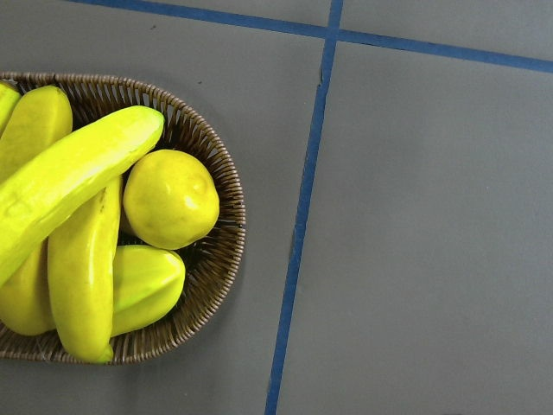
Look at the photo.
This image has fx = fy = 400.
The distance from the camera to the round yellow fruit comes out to 28.5 cm.
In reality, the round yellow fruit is 7.0 cm wide.
